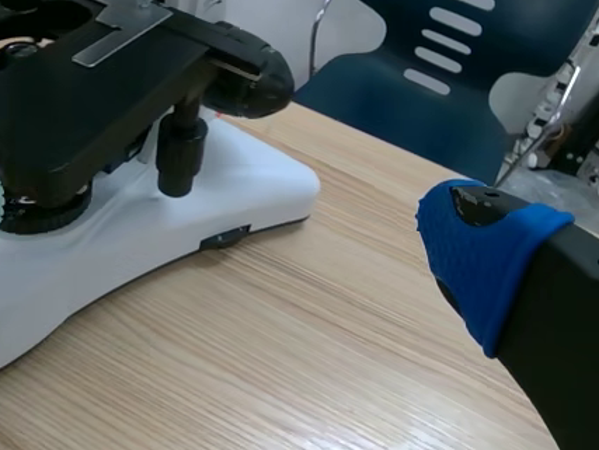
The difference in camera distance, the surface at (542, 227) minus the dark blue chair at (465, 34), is -1070 mm.
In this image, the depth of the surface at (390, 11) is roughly 1185 mm.
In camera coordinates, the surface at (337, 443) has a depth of 331 mm.
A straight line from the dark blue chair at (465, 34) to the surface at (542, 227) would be 1185 mm long.
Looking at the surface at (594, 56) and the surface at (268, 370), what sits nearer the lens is the surface at (268, 370).
